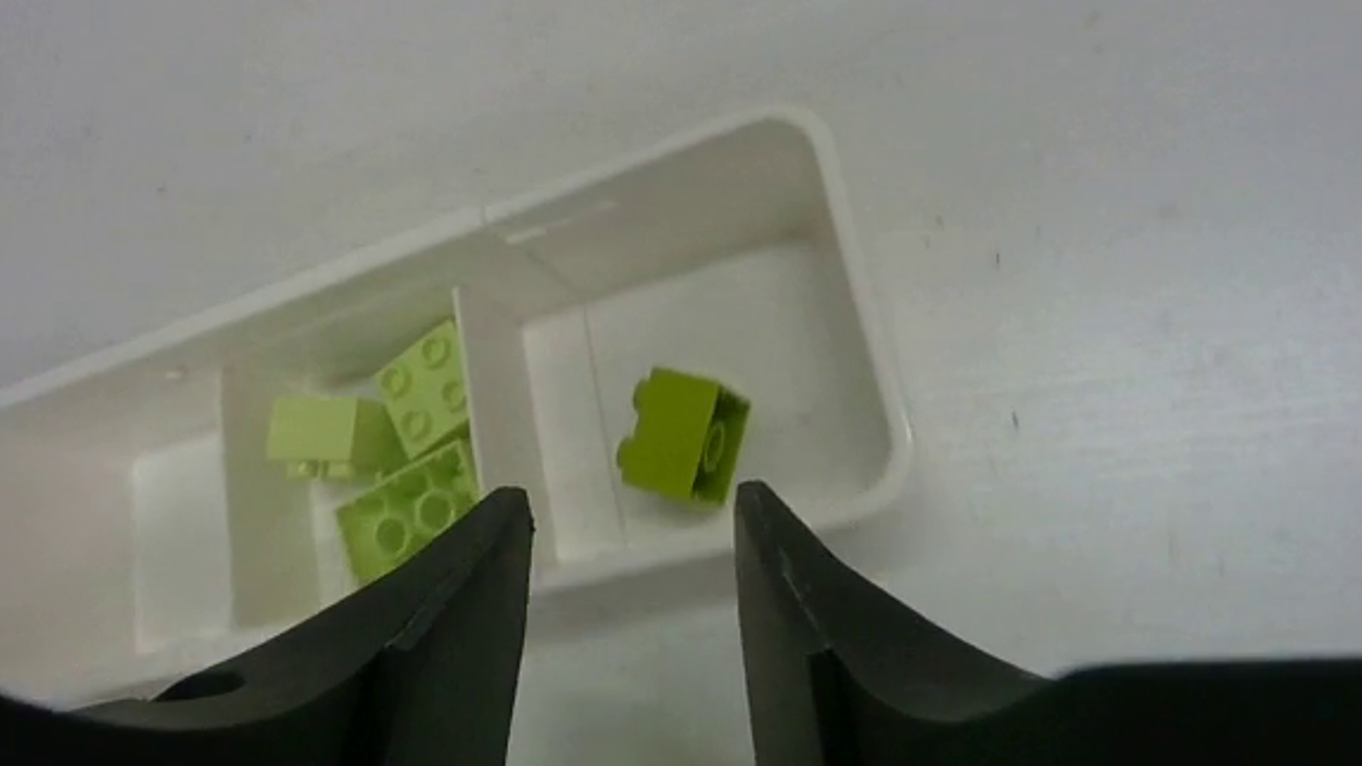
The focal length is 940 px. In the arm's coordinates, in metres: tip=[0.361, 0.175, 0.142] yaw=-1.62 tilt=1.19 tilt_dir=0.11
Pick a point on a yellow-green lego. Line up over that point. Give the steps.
Yellow-green lego: pixel (418, 387)
Going straight down, the gripper lands at: (807, 567)
Gap right in the image ≈ -0.107 m
Gap up in the image ≈ 0.054 m
Image right, in the arm's axes = (cos(yaw), sin(yaw)) = (cos(-1.62), sin(-1.62)) = (-0.049, -0.999)
Image up, in the arm's axes = (-sin(yaw), cos(yaw)) = (0.999, -0.049)
Move = gap right × image right + gap up × image up = -0.107 × (-0.049, -0.999) + 0.054 × (0.999, -0.049) = (0.059, 0.104) m
Target = tip + move = (0.361, 0.175) + (0.059, 0.104) = (0.420, 0.279) m
Length of the move = √(0.059² + 0.104²) = 0.120 m
Lined up already (within 0.02 m)? 0.120 ≥ 0.02, so no
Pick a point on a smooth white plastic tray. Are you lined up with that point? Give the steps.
Smooth white plastic tray: pixel (134, 544)
Going straight down, the gripper lands at: (807, 567)
Gap right in the image ≈ -0.242 m
Gap up in the image ≈ 0.016 m
Image right, in the arm's axes = (cos(yaw), sin(yaw)) = (cos(-1.62), sin(-1.62)) = (-0.049, -0.999)
Image up, in the arm's axes = (-sin(yaw), cos(yaw)) = (0.999, -0.049)
Move = gap right × image right + gap up × image up = -0.242 × (-0.049, -0.999) + 0.016 × (0.999, -0.049) = (0.028, 0.241) m
Target = tip + move = (0.361, 0.175) + (0.028, 0.241) = (0.389, 0.416) m
Length of the move = √(0.028² + 0.241²) = 0.243 m
Lined up (within 0.02 m)? 0.243 ≥ 0.02, so no
